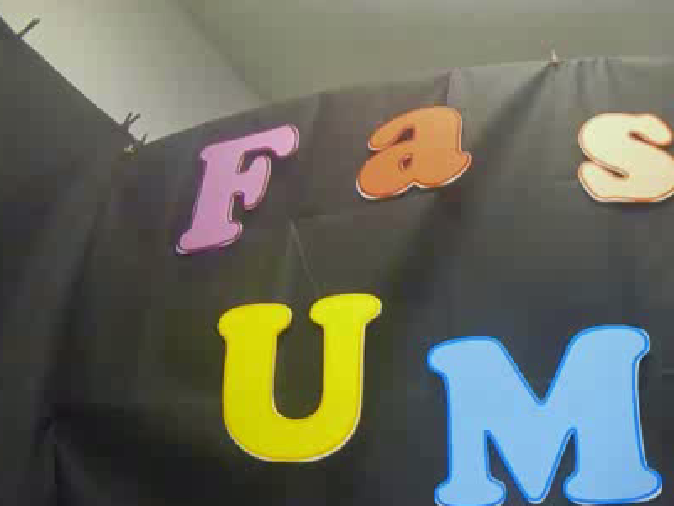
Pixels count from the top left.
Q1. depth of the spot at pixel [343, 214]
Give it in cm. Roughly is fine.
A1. 105

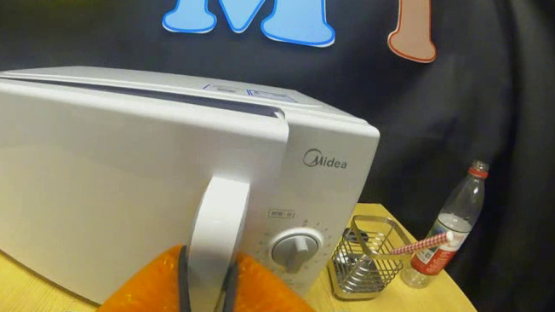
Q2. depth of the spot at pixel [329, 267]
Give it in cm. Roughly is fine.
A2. 36

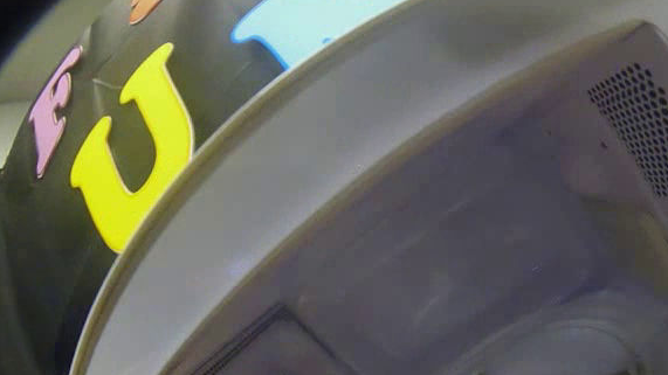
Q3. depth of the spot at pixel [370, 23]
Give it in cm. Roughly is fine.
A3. 8

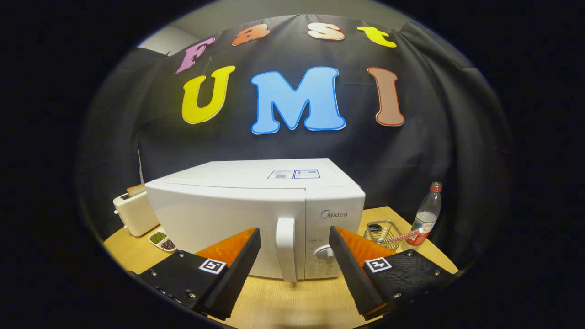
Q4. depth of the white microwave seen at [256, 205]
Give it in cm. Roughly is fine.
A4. 16

